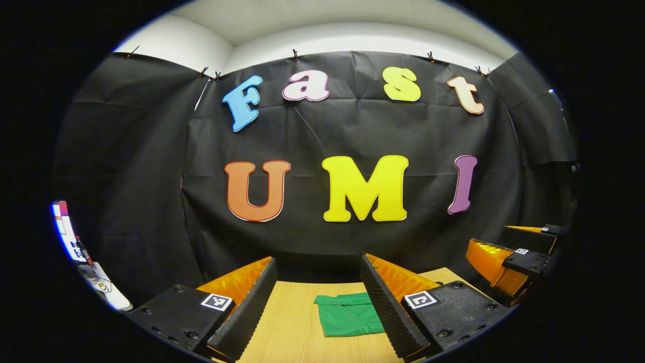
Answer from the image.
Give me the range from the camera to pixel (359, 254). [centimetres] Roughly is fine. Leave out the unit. 63
